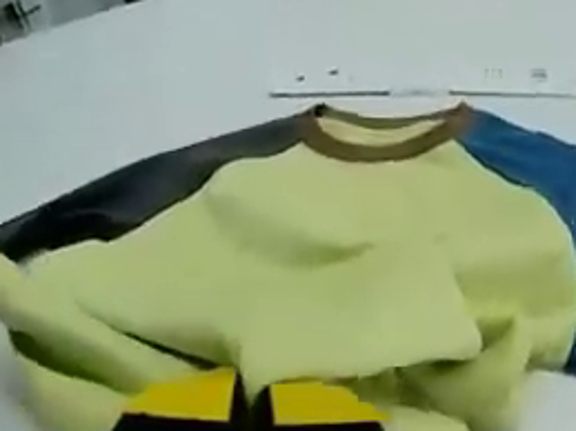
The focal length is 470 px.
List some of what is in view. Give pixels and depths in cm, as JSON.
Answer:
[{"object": "brown collar", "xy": [376, 132], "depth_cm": 34.9}]

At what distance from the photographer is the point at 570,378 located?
0.169 meters

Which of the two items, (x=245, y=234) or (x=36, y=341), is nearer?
(x=36, y=341)

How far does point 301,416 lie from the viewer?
0.292 feet

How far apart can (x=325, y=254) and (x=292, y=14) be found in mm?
514

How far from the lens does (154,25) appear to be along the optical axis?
87.0 cm

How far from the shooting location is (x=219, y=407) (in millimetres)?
89

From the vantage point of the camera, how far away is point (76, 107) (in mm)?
607

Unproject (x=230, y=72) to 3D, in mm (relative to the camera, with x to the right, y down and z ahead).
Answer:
(-68, -171, 539)

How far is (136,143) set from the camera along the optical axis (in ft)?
1.498

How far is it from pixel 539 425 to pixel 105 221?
0.311 m

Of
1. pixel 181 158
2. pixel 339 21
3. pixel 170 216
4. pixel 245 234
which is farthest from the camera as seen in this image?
pixel 339 21

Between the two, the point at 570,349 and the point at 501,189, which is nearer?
the point at 570,349

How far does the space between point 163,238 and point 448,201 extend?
187mm

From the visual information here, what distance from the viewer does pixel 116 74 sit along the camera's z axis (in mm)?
676

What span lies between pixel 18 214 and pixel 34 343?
0.272 metres

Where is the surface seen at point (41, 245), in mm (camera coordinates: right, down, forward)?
(-201, 30, 348)

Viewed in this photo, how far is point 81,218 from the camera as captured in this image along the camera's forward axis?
34.2 cm
